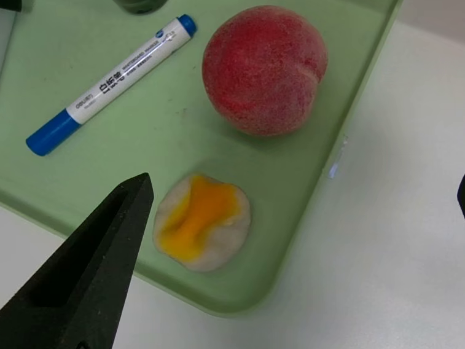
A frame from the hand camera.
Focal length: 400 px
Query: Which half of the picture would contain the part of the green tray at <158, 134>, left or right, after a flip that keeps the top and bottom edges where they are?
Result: right
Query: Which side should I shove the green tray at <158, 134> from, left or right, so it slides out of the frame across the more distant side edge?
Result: left
